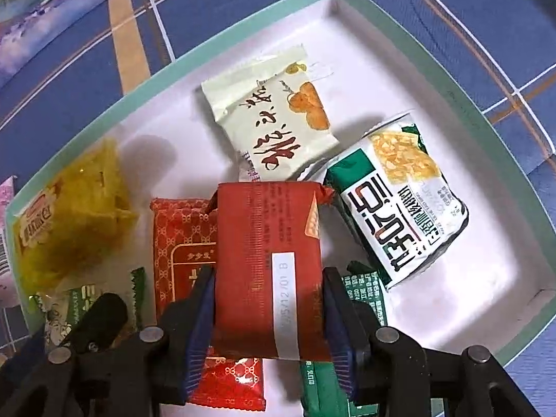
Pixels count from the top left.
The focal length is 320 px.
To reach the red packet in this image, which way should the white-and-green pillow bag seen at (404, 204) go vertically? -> down
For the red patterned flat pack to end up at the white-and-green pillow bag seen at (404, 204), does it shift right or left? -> right
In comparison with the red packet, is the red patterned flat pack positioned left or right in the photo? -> left
